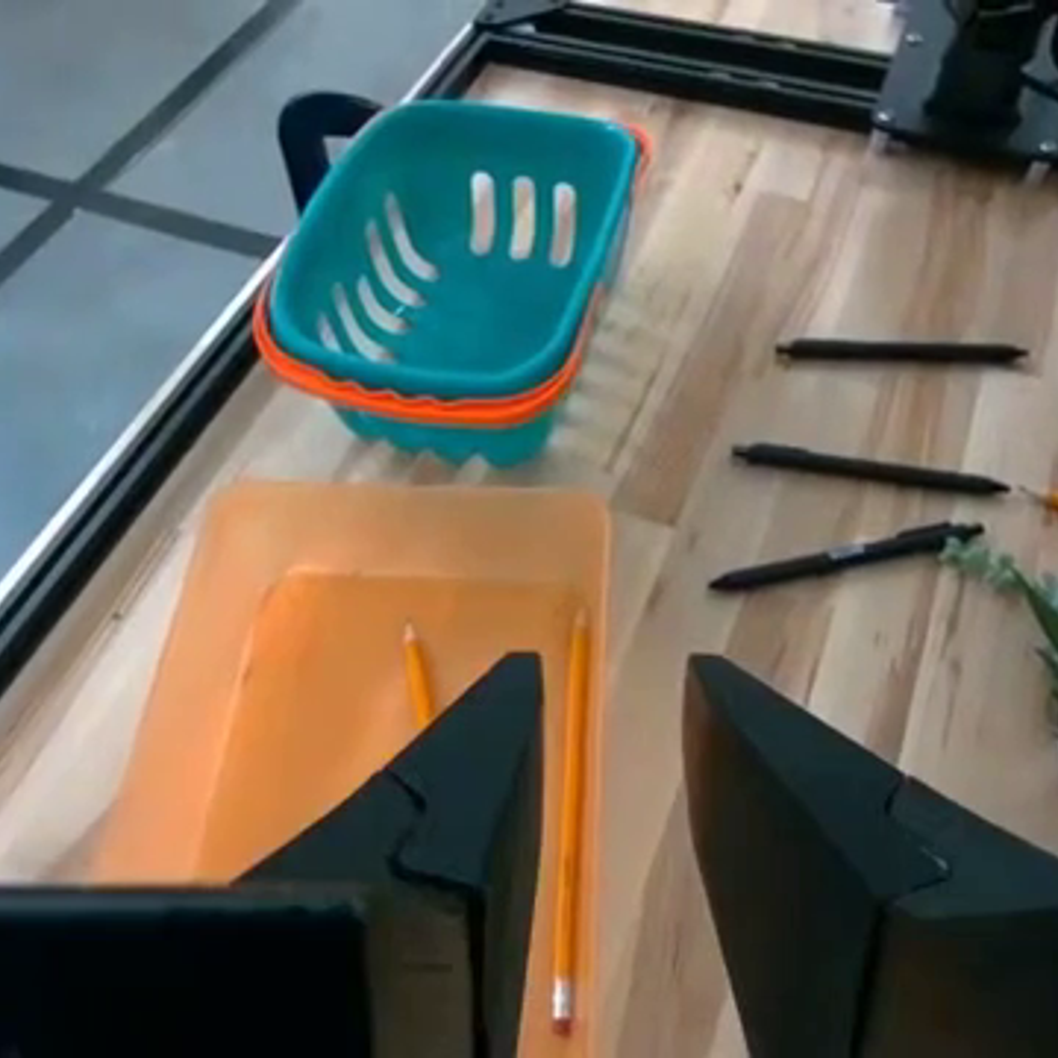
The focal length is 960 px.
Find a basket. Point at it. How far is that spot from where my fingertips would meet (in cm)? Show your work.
Where the fingertips would meet: pixel (629, 703), depth ≈ 11.0 cm
Basket: pixel (427, 307), depth ≈ 60.3 cm
Ahead = object depth - fingertip depth = 60.3 - 11.0 = 49.3 cm
Right of the fingertips ≈ -8.2 cm
Down from the fingertips ≈ -16.4 cm
Straight-line distance = √(ahead² + right² + down²) = √(49.3² + (-8.2)² + (-16.4)²) = 52.6 cm
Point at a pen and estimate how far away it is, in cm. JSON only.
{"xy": [918, 542], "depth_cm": 48.2}
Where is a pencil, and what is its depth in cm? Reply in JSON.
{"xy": [577, 642], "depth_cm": 45.9}
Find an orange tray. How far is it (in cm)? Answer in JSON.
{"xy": [330, 559], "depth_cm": 48.6}
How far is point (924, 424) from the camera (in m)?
0.529
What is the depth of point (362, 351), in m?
0.559
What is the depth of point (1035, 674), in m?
0.446
